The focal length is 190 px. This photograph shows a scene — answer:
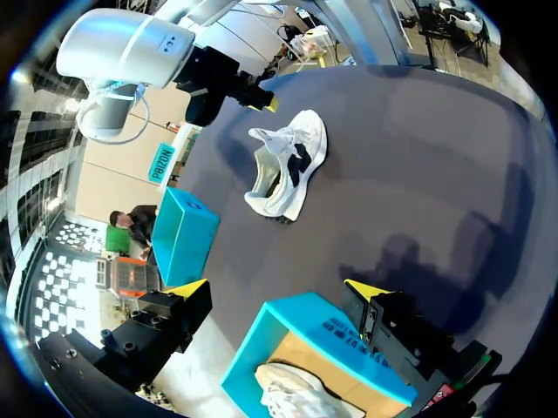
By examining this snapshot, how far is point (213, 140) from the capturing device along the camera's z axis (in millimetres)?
854

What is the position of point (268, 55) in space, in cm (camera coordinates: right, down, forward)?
(-12.7, -239.0, 201.4)

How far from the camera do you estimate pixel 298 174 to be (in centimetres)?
38.7

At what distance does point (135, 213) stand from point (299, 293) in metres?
2.137

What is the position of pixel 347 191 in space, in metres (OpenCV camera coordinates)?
(0.145, -0.046, 0.361)

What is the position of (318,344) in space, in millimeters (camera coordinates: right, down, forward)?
(53, 169, 190)

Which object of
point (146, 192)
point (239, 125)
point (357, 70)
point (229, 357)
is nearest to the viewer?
point (357, 70)

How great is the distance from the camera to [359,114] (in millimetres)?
370

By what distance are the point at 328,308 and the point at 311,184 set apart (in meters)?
0.274

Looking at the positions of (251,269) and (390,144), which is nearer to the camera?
(390,144)

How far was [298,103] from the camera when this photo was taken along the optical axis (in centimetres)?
51.3

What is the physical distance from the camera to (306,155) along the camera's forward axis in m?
0.385

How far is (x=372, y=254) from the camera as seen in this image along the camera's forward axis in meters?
0.300

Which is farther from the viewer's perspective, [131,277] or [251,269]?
[131,277]

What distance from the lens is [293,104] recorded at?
20.77 inches

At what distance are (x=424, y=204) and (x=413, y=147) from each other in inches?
4.67

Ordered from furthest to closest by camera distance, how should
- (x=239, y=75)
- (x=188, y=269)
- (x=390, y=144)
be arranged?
(x=188, y=269)
(x=390, y=144)
(x=239, y=75)

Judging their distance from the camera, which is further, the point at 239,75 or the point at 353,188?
the point at 353,188

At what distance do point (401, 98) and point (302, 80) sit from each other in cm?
36.7

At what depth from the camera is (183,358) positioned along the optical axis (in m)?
0.665

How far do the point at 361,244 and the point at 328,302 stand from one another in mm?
133

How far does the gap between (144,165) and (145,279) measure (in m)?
2.395

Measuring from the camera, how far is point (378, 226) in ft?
1.000
